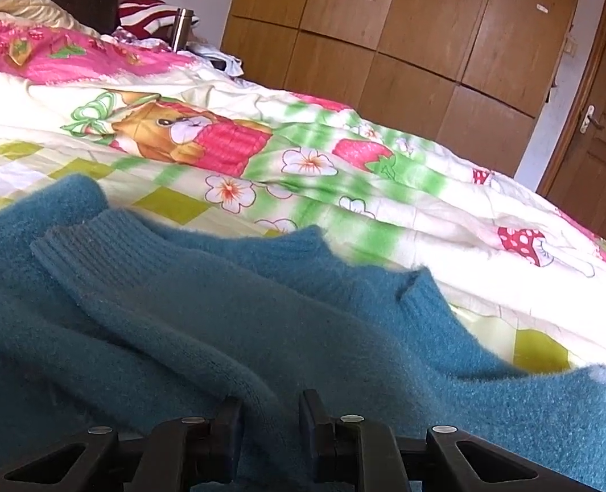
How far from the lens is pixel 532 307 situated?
13.32 inches

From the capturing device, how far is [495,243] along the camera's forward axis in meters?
0.420

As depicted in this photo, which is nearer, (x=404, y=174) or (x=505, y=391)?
(x=505, y=391)

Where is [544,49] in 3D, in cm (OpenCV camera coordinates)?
(112.0, -94.1, 159.0)

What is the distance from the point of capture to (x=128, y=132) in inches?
18.22

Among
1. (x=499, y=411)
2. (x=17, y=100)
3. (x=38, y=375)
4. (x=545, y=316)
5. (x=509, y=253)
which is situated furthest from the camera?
(x=17, y=100)

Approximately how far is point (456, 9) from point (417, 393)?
202.2cm

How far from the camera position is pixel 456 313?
313mm

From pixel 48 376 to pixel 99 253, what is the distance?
2.99 inches

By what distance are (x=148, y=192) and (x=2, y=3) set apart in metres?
0.806

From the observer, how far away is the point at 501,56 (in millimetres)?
1681

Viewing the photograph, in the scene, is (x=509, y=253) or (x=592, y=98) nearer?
(x=509, y=253)

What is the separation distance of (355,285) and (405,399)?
13.4 centimetres

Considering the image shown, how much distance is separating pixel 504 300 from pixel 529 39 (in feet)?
6.045

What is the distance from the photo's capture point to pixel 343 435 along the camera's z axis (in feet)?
0.300

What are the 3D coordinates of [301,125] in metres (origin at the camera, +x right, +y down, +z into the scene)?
(-0.001, -0.183, 0.631)

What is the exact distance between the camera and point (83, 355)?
15.5 centimetres

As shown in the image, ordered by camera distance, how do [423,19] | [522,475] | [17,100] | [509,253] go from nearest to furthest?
1. [522,475]
2. [509,253]
3. [17,100]
4. [423,19]

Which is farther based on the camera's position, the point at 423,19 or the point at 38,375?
the point at 423,19

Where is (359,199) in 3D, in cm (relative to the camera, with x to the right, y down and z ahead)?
(5.7, -4.8, 42.8)

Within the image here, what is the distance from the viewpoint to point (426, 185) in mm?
573

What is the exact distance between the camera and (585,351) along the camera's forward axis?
30.8 centimetres

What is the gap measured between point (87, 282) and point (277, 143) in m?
0.326
